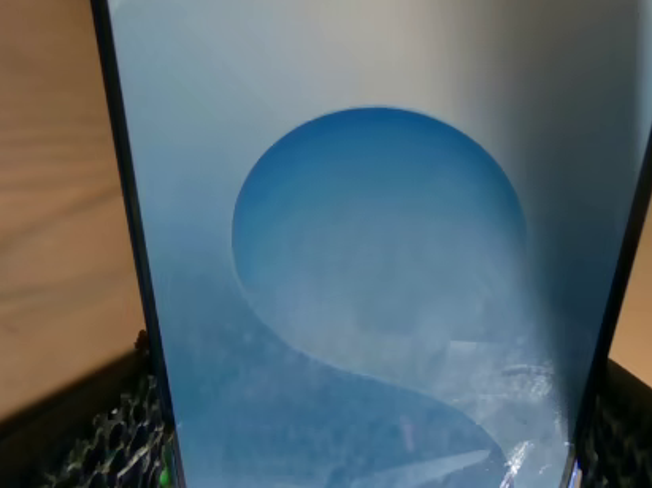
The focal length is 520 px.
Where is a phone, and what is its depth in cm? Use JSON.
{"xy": [394, 78], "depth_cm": 7.1}
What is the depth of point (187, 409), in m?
0.09
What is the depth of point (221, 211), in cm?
7.7
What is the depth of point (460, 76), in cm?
7.0
